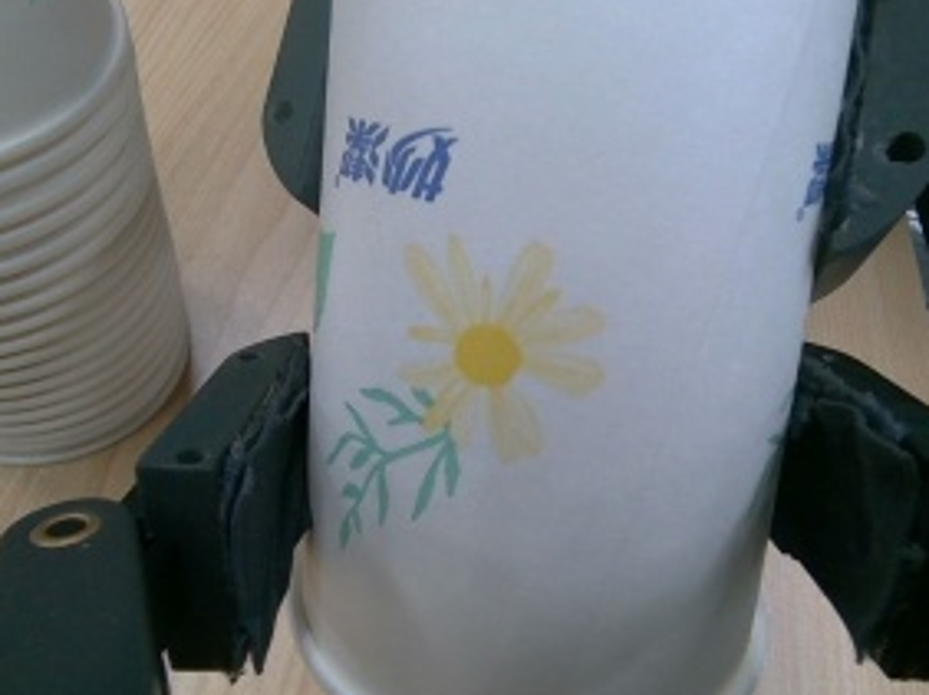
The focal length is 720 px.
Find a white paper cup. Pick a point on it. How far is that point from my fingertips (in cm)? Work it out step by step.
Where the fingertips would meet: pixel (526, 416), depth ~ 11.2 cm
White paper cup: pixel (581, 126), depth ~ 6.0 cm
Forward = object depth - fingertip depth = 6.0 - 11.2 = -5.2 cm
Right of the fingertips ~ 0.0 cm
Down from the fingertips ~ -2.8 cm
Distance = sqrt(forward**2 + right**2 + down**2) = sqrt((-5.2)**2 + 0.0**2 + (-2.8)**2) = 5.9 cm
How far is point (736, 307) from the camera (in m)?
0.067
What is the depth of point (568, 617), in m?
0.076
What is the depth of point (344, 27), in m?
0.070
